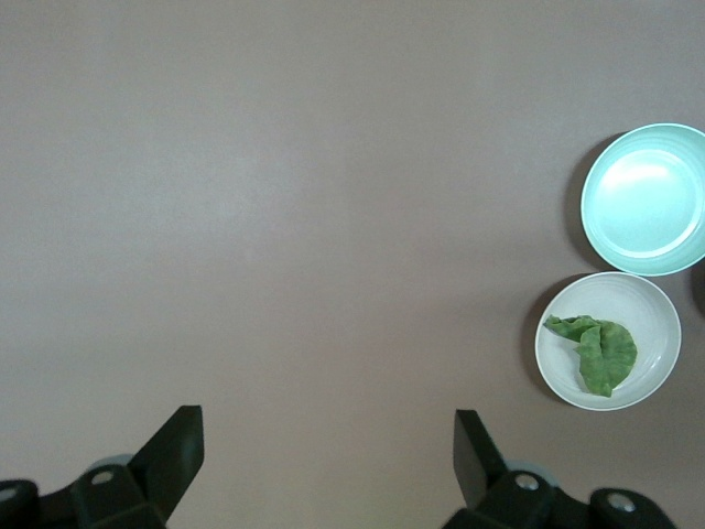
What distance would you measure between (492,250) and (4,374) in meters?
0.741

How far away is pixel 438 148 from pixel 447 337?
0.870 feet

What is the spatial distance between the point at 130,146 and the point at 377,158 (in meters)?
0.341

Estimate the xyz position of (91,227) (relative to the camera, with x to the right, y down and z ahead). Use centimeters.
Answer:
(-37.5, -5.9, 60.2)

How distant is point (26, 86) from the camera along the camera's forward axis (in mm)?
577

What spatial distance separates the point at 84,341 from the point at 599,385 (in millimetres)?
747

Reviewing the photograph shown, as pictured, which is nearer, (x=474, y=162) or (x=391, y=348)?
(x=474, y=162)

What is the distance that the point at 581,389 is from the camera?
60.9cm

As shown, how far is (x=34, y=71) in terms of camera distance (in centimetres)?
57.4

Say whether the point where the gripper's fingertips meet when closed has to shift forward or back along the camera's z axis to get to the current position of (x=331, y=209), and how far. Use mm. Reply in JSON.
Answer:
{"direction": "forward", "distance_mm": 427}

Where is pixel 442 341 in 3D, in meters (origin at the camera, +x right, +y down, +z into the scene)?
(0.124, 0.103, 0.614)

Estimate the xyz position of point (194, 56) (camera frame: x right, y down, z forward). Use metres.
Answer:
(-0.216, -0.284, 0.567)

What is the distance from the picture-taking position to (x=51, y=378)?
63.5 centimetres

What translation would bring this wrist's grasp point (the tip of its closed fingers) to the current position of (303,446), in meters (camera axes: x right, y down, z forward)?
(-0.069, 0.206, 0.478)

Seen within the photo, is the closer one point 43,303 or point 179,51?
point 179,51

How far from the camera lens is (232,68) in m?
0.568

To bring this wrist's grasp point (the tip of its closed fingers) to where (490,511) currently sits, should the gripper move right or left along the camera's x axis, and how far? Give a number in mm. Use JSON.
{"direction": "right", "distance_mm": 39}

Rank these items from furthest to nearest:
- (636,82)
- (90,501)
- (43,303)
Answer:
1. (43,303)
2. (636,82)
3. (90,501)

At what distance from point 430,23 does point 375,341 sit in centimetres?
43.5

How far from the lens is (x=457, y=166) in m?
0.580

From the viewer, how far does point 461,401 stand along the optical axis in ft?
2.055

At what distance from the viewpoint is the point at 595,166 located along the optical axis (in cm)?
55.3

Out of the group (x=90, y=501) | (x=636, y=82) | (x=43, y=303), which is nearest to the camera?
(x=90, y=501)

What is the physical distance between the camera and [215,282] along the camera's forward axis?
60.9cm

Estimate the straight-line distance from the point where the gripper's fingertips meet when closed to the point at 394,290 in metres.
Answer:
0.447

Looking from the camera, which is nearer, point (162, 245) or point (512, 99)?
point (512, 99)

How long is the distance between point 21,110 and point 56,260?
209mm
